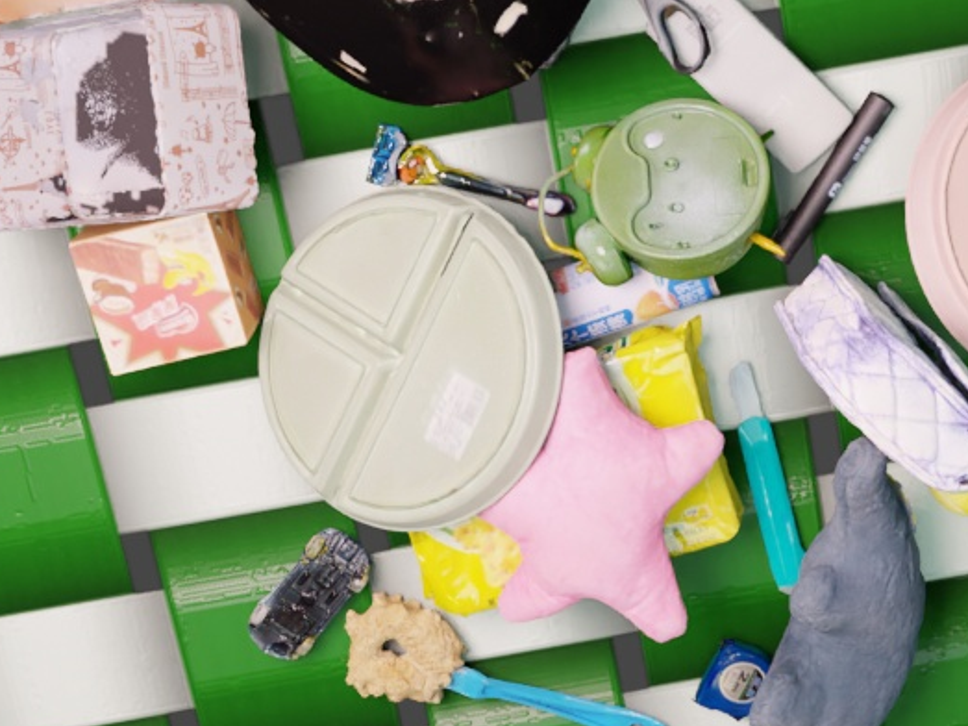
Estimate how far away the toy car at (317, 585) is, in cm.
121.8
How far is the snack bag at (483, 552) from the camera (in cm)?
118.2
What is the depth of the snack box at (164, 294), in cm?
112.7
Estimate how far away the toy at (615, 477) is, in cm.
111.4
